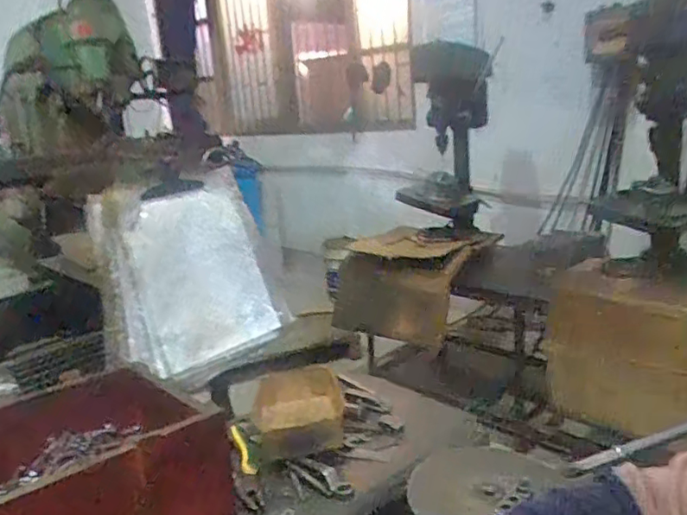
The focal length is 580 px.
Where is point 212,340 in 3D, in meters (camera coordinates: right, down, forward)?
(-0.215, 0.137, 0.954)

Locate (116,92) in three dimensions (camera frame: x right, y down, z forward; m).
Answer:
(-0.394, -0.285, 1.007)

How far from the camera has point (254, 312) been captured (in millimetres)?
1001

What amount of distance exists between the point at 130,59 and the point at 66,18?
124 mm

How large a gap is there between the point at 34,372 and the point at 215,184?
416 mm

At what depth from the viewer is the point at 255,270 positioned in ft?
3.33

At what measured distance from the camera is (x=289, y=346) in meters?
1.03

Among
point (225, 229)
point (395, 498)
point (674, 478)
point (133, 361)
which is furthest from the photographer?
point (225, 229)

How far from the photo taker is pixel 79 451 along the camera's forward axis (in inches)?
29.62

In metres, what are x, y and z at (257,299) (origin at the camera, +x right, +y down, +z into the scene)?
(-0.148, 0.073, 1.007)

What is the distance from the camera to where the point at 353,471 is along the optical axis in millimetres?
779

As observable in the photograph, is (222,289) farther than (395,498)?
Yes

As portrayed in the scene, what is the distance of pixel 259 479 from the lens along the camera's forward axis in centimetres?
77.4

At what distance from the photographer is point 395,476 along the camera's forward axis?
757 mm

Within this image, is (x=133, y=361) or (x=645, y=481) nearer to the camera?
(x=645, y=481)

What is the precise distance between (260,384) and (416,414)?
258 millimetres

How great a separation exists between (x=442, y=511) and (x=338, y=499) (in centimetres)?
14.5

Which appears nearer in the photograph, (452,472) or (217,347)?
(452,472)

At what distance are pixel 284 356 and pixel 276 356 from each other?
2.4 cm

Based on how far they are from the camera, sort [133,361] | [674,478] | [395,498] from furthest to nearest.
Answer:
[133,361], [395,498], [674,478]

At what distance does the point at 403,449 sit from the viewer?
32.28 inches

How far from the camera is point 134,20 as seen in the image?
851 millimetres

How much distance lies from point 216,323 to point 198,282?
0.246 ft
